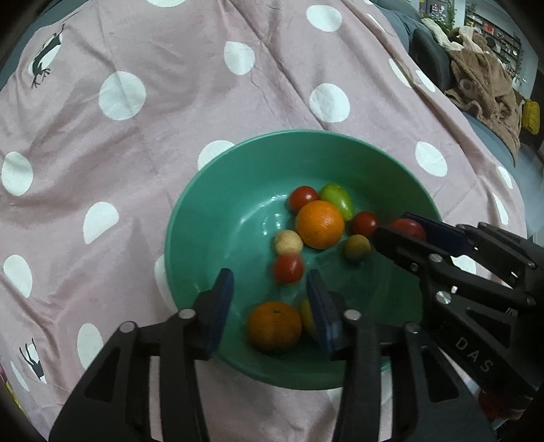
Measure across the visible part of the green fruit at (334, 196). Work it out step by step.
Physical size ~ 4.2 cm
Endpoints: (323, 186), (354, 214)
Size in the image = sqrt((354 - 323)**2 + (214 - 186)**2) = 42 px
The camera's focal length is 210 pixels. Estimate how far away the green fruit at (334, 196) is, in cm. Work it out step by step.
Depth = focal length * physical size / size in the image = 210 * 4.2 / 42 = 21.0 cm
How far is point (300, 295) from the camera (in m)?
0.18
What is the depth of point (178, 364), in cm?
4.9
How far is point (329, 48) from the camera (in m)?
0.25
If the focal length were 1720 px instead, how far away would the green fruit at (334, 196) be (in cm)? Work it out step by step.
Depth = focal length * physical size / size in the image = 1720 * 4.2 / 42 = 172.0 cm
